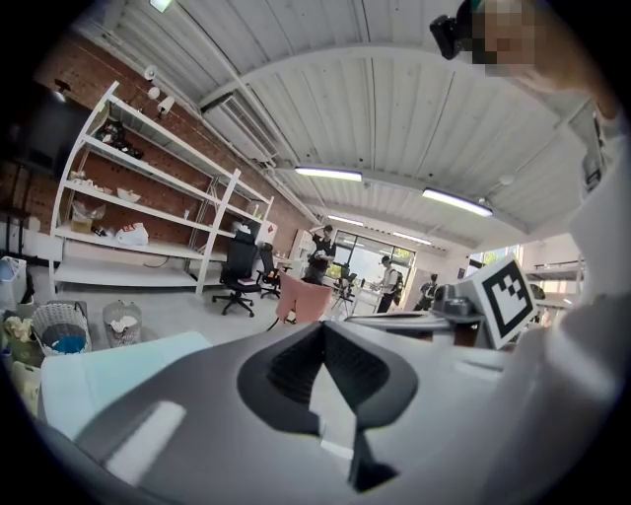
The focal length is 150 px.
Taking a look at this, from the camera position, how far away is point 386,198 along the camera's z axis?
3.669 m

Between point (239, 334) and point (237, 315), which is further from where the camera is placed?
point (237, 315)

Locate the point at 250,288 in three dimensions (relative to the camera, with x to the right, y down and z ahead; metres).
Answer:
(-0.950, 0.534, 2.022)

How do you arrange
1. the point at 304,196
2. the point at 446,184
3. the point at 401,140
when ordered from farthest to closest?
the point at 304,196 → the point at 446,184 → the point at 401,140

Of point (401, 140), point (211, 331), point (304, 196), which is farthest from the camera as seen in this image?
point (304, 196)

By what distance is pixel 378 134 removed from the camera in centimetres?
194.9

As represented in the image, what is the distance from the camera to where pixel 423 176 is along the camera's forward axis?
2379 millimetres

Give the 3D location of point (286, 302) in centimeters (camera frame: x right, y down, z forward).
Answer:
(-36.4, 61.1, 172.4)

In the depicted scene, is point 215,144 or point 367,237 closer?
point 215,144

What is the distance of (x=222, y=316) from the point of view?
1.798 meters

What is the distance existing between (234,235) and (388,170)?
3.263 meters

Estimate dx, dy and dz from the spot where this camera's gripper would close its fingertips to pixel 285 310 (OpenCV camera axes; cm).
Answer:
(-38.9, 66.3, 162.1)

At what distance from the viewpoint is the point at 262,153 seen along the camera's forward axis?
2580mm

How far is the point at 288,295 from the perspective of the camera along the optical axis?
5.593ft

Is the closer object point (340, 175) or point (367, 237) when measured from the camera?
point (340, 175)

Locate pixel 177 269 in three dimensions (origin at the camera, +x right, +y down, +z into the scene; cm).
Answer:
(-247.5, 32.4, 208.8)

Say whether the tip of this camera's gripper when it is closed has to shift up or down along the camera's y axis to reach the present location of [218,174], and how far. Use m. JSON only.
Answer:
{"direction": "up", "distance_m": 1.392}

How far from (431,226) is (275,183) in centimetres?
482.6

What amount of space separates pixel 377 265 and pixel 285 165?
4190 millimetres

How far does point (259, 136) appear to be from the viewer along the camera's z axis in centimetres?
233.7

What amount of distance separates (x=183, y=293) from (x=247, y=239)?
4.555ft

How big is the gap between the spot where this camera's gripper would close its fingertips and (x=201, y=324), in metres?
2.096

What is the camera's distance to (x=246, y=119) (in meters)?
1.957

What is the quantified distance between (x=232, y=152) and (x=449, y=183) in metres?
4.471

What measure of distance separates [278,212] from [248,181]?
1350mm

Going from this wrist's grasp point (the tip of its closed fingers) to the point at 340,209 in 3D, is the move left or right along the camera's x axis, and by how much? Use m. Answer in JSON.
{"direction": "right", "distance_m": 0.778}

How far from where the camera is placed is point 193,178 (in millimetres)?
1984
